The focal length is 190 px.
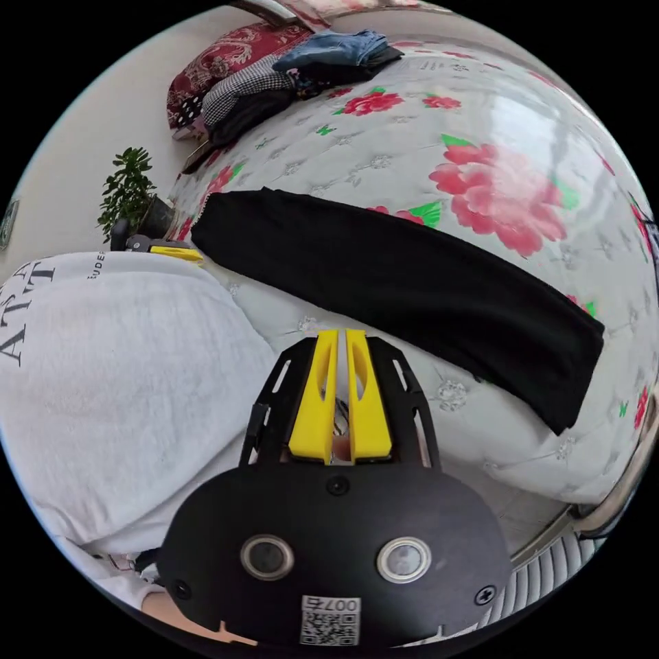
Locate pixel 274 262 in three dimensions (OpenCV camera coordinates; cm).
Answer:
(-13.7, -18.0, 43.7)

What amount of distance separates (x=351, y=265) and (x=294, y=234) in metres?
0.177

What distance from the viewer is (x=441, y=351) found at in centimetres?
27.3

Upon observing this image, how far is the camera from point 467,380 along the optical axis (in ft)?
0.825

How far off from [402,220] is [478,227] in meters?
0.140

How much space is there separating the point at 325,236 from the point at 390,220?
140 mm

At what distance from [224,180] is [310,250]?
0.769 m

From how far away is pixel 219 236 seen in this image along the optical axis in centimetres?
55.2

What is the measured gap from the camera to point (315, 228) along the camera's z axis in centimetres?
39.2

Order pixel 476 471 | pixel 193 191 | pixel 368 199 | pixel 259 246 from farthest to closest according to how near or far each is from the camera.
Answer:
pixel 193 191 > pixel 259 246 > pixel 368 199 > pixel 476 471

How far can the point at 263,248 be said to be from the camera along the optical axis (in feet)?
1.495

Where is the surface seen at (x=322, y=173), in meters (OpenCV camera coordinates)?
(-0.020, -0.431, 0.403)

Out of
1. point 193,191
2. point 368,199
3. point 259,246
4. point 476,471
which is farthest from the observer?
point 193,191

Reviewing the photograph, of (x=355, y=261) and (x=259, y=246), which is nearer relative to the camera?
(x=355, y=261)

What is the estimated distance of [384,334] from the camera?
31.8cm

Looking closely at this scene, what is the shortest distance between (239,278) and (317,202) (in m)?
0.294

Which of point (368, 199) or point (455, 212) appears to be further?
point (368, 199)

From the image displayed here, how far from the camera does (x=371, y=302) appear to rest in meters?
0.330

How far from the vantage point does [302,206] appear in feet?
1.338

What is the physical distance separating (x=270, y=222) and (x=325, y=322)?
0.325 meters

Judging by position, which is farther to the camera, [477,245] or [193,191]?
[193,191]

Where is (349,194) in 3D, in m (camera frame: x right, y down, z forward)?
(0.043, -0.320, 0.366)

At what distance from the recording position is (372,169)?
340mm
